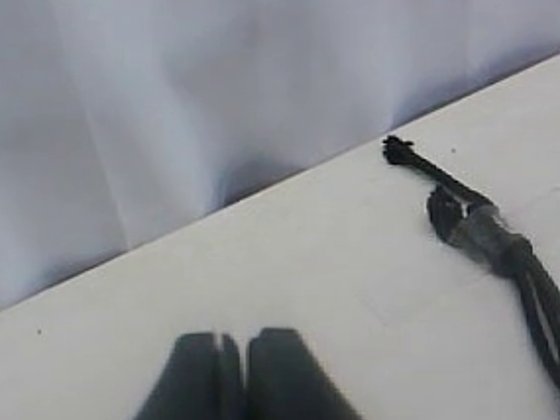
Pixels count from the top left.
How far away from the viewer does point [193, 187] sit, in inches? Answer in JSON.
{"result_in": 23.4}

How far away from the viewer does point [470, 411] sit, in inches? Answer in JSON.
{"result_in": 19.1}

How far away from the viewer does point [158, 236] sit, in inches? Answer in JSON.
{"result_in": 23.7}

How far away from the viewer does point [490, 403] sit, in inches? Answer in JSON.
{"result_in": 19.1}

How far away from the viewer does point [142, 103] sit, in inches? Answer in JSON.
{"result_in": 21.1}

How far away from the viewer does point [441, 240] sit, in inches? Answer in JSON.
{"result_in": 22.3}

